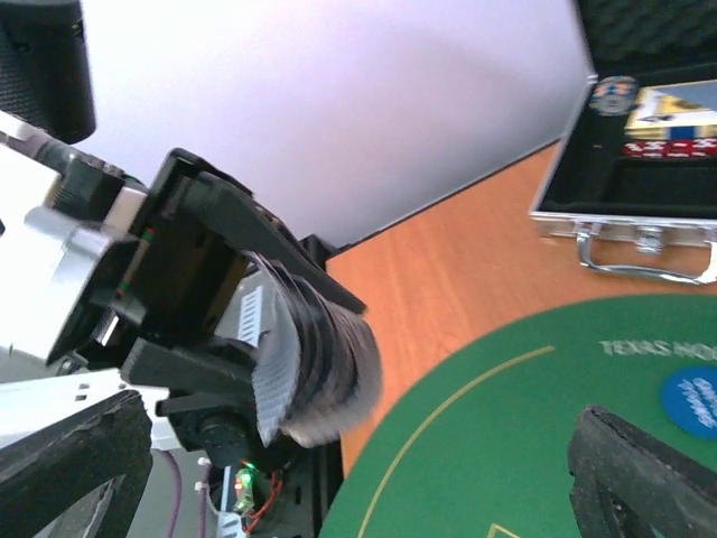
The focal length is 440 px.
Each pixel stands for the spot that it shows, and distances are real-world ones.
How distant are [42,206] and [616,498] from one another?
15.3cm

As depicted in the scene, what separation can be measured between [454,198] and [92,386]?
424 millimetres

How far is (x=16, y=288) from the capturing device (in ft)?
0.389

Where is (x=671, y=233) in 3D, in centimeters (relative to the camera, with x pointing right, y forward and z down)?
(25.4, 35.1, -2.7)

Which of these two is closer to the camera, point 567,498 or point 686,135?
point 567,498

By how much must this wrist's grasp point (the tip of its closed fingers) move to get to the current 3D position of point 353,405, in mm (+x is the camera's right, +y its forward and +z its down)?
(-3, 50, 13)

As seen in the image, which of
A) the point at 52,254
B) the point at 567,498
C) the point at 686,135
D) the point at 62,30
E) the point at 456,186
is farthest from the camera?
the point at 456,186

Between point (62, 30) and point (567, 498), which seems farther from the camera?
point (567, 498)

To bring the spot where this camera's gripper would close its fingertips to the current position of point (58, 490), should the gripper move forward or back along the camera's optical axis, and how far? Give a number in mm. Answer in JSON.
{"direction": "back", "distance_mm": 26}

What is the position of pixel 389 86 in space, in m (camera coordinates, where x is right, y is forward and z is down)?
(0.036, 0.510, -0.210)

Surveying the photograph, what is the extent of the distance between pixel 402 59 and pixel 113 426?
49.3 cm

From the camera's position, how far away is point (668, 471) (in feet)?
0.218

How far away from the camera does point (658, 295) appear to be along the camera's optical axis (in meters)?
0.345

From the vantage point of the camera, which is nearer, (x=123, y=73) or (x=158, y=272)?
(x=158, y=272)

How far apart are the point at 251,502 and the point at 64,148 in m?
0.368

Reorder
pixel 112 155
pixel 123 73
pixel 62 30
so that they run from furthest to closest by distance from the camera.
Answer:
pixel 112 155 > pixel 123 73 > pixel 62 30

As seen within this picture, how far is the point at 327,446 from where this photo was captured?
0.411m

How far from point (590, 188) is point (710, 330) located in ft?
0.550

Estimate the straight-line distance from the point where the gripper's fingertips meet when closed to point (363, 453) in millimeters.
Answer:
326

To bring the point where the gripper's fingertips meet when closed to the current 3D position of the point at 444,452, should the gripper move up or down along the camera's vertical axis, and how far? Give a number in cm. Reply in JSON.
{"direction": "down", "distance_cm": 11.9}

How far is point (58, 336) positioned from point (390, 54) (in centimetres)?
45.7

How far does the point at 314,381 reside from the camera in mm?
134

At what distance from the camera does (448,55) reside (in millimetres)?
490

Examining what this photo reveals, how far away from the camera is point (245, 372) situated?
188mm

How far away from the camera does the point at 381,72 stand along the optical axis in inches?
19.58

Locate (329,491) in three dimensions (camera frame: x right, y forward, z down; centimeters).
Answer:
(-2.5, 38.8, 20.0)

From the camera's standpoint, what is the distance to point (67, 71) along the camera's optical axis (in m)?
0.182
